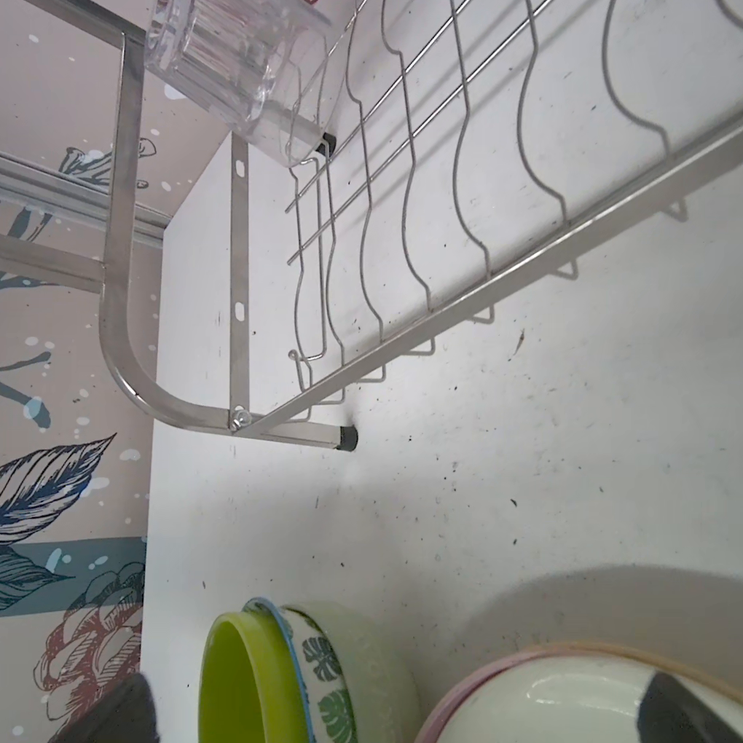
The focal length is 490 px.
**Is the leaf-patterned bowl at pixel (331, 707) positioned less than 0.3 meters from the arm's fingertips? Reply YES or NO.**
YES.

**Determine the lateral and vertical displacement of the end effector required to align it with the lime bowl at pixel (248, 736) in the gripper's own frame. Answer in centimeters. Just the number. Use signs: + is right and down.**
-8.0, 17.6

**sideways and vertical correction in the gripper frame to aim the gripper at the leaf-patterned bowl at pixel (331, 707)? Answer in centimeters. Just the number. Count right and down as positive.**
-2.6, 10.3

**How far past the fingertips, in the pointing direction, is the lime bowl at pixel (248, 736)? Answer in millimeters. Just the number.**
104

